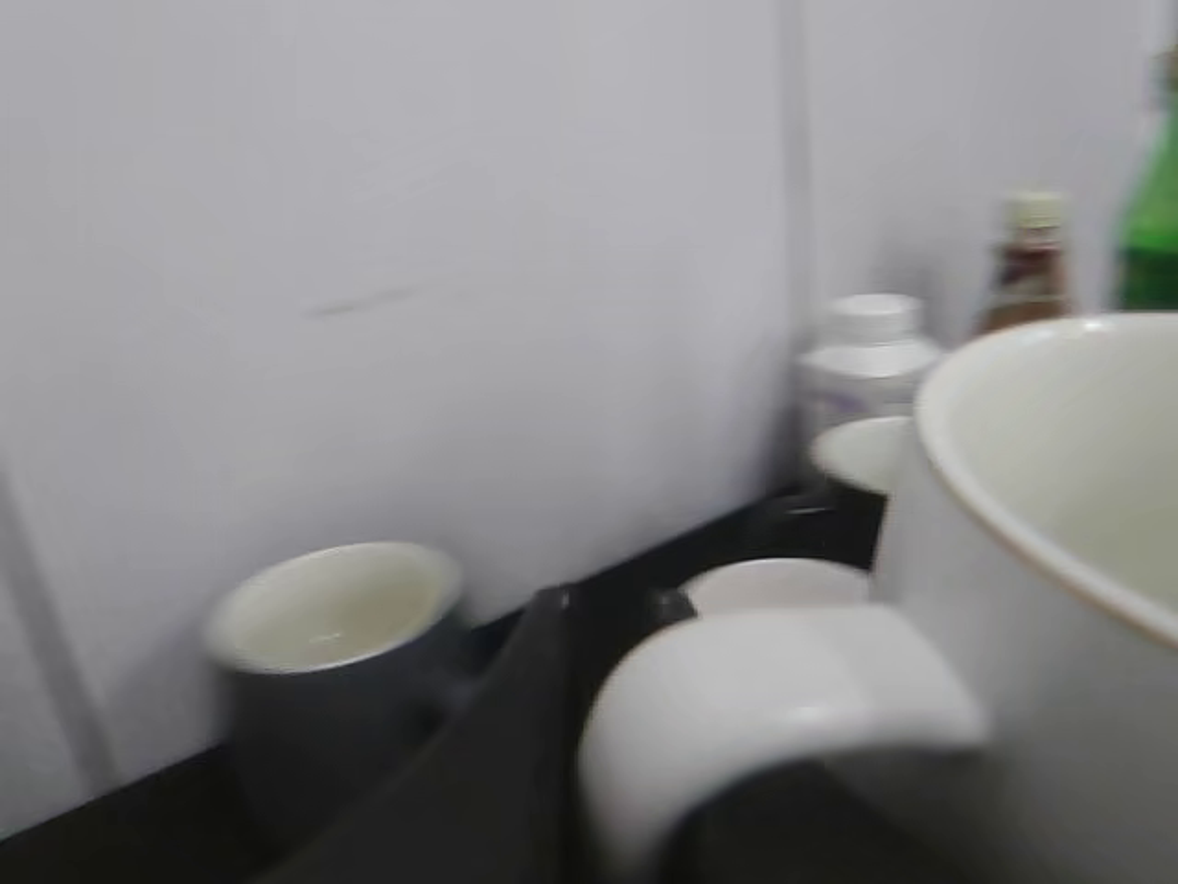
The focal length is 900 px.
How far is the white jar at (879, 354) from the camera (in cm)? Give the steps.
Actual span ≈ 6.2 cm
Opposite edges: (803, 374), (932, 341)
Span in pixels = √((932 - 803)² + (374 - 341)²) = 133 px
Depth = focal length · actual span / span in pixels = 900 · 6.2 / 133 = 42.0 cm
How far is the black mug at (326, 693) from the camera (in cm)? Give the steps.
Actual span ≈ 7.2 cm
Opposite edges: (227, 715), (458, 666)
Span in pixels = √((458 - 227)² + (715 - 666)²) = 236 px
Depth = focal length · actual span / span in pixels = 900 · 7.2 / 236 = 27.5 cm
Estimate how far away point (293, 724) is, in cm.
27.1
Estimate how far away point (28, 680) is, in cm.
30.7
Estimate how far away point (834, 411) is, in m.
0.427
